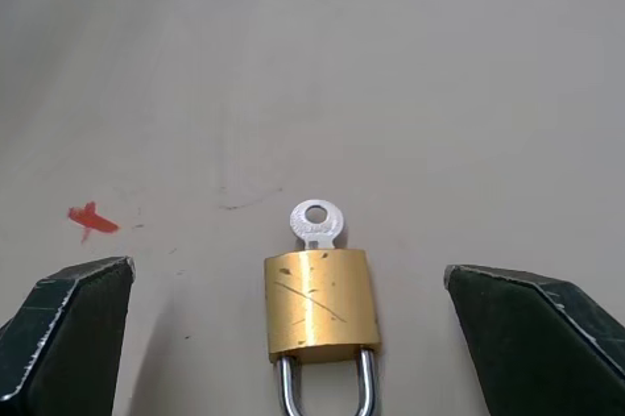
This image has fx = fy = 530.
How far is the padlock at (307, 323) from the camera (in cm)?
10.8
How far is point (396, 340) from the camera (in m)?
0.105
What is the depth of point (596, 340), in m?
0.065
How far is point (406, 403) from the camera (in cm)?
9.8
